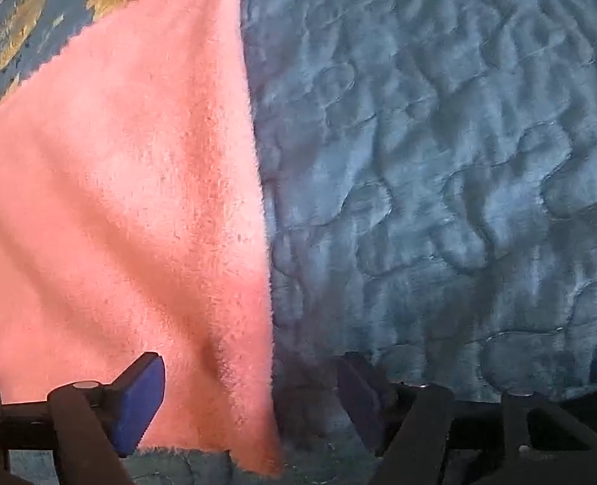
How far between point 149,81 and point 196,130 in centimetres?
6.3

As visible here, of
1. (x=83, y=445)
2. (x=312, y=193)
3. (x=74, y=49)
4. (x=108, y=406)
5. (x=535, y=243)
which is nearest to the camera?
(x=83, y=445)

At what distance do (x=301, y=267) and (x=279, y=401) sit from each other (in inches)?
2.02

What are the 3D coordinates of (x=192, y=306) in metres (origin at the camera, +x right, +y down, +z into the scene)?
(-0.041, 0.025, 0.179)

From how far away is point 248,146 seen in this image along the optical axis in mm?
196

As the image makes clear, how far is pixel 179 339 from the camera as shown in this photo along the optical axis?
7.11 inches

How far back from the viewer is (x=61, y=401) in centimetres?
7.8

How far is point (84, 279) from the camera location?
212mm

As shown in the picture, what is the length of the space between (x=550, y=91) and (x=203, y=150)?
5.75 inches

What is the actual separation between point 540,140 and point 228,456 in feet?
0.550

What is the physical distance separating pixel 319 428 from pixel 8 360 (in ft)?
0.638

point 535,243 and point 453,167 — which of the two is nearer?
point 535,243

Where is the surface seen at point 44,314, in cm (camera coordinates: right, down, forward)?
(-13.7, 3.9, 22.9)

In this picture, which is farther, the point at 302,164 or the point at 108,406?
the point at 302,164

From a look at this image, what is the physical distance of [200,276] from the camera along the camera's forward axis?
0.179 metres

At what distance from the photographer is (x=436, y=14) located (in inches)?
7.29

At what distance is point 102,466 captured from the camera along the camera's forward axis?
60 mm

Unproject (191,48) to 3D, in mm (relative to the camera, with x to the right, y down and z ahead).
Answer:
(-55, -104, 233)

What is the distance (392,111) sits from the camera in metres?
0.182

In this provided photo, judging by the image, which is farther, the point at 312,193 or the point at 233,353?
the point at 312,193

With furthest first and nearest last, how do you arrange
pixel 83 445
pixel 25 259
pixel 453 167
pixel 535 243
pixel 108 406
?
pixel 25 259, pixel 453 167, pixel 535 243, pixel 108 406, pixel 83 445

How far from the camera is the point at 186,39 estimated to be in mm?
239

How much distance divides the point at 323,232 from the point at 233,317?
46mm
